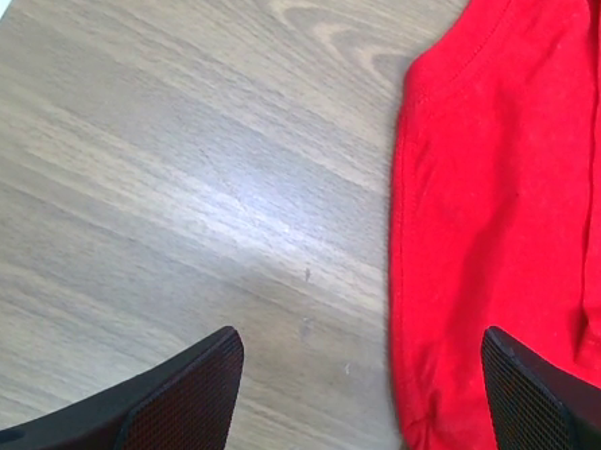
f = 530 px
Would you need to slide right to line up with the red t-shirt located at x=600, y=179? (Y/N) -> Y
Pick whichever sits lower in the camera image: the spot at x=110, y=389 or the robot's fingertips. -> the spot at x=110, y=389
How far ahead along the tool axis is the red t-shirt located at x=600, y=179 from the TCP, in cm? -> 12.7
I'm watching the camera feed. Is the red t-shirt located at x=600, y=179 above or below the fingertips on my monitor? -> above
